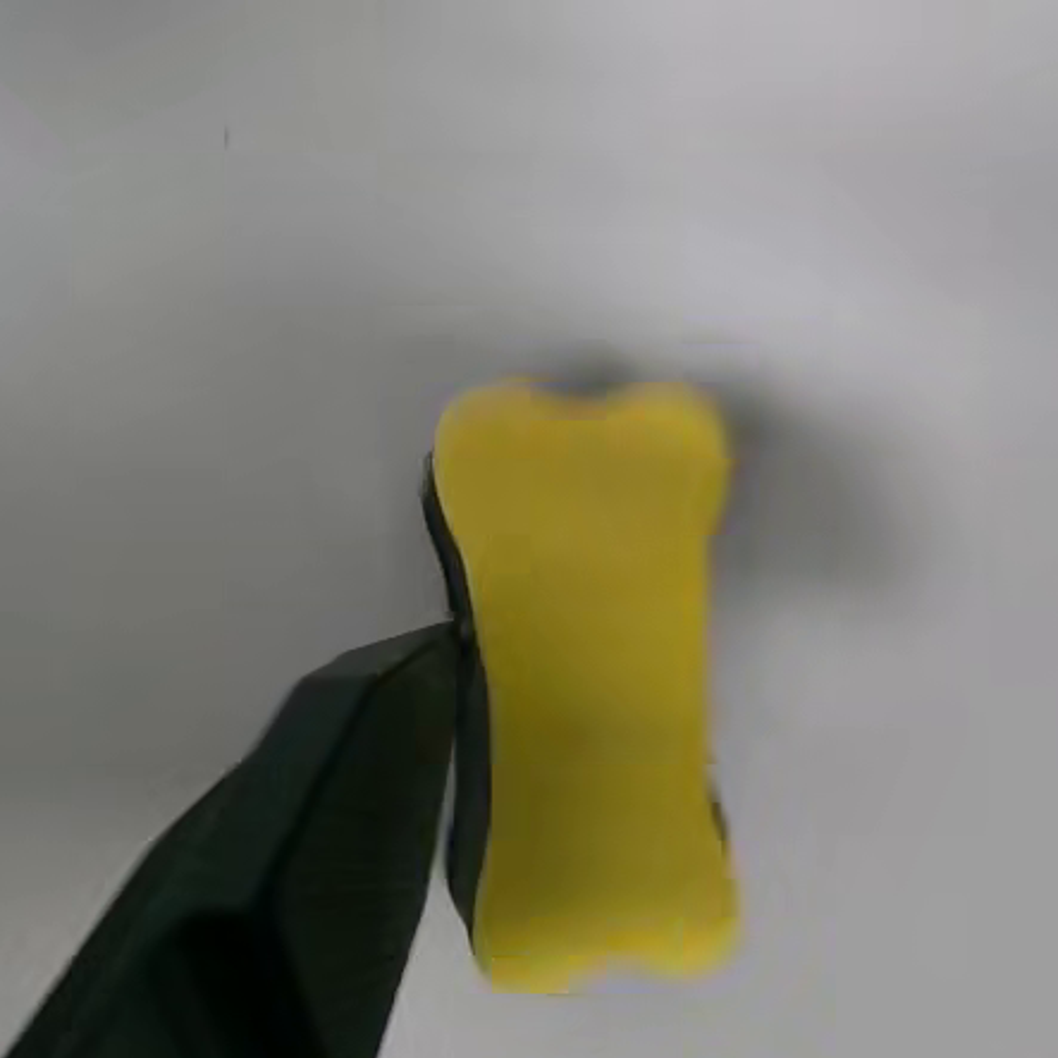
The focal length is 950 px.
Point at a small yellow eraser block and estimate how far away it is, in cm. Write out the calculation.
Position in the image: (579, 502)
Edge pixels: (580, 396), (589, 976)
Span in the image = √((589 − 580)² + (976 − 396)²) = 580 px
Physical span ≈ 6.9 cm
Distance from the camera = focal length × physical span ÷ span in the image = 950 × 6.9 ÷ 580 = 11.3 cm
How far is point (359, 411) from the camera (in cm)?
12.2
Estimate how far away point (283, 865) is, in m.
0.061
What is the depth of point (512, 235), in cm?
12.3
